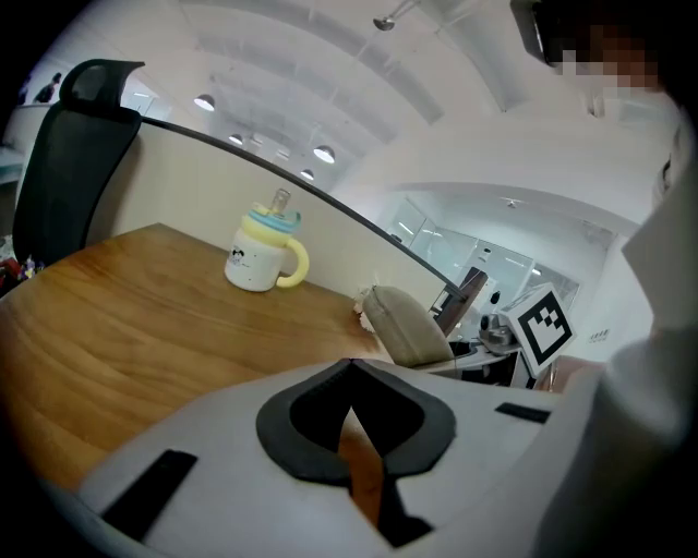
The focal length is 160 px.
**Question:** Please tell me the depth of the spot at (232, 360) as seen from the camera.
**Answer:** roughly 17 centimeters

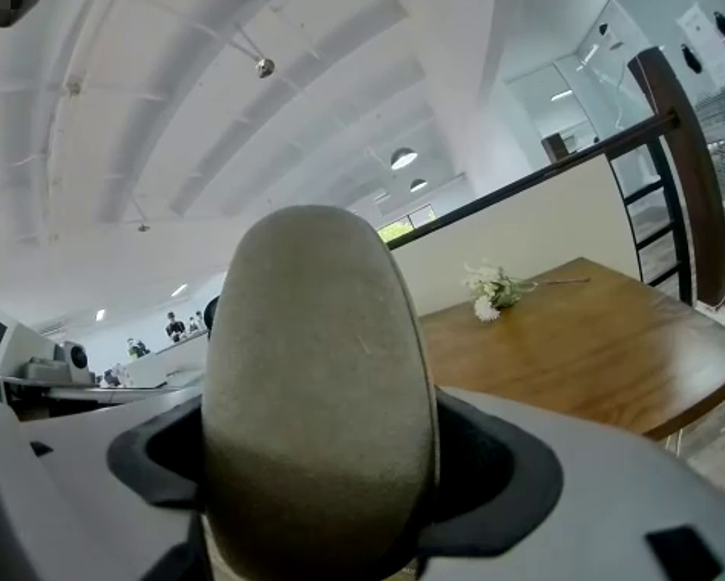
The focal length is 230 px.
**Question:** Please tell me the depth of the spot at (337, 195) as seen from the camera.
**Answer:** roughly 582 centimeters

